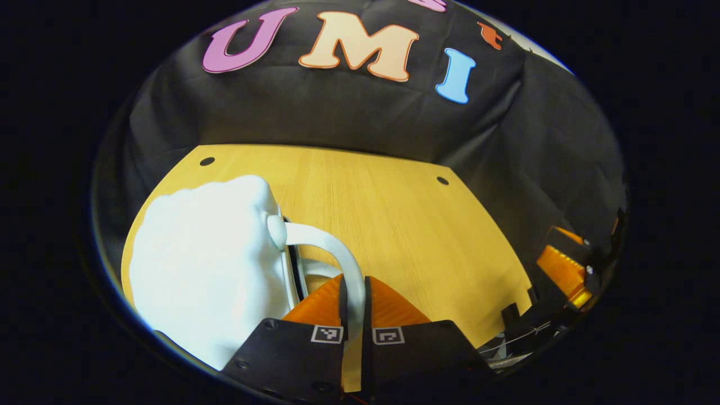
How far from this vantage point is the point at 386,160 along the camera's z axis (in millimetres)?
654

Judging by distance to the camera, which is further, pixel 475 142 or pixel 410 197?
pixel 475 142

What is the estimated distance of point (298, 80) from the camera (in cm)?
37.6

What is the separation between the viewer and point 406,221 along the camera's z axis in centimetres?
42.5

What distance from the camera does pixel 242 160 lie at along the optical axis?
1.522 feet

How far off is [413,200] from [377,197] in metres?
0.111

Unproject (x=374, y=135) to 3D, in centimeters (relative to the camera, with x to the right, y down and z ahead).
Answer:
(5.1, -28.4, 58.5)

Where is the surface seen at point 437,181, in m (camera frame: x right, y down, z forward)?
(0.295, -0.106, 0.631)

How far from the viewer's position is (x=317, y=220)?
36.6 cm

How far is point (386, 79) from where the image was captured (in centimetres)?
41.5

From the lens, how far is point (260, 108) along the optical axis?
0.422 m

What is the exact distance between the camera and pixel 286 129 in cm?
51.0

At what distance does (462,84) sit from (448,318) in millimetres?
808

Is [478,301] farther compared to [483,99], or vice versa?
[483,99]

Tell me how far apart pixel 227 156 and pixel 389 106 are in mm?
567

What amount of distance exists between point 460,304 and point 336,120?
656 millimetres

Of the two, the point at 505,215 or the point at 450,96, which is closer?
the point at 450,96

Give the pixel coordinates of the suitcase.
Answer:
(208, 270)
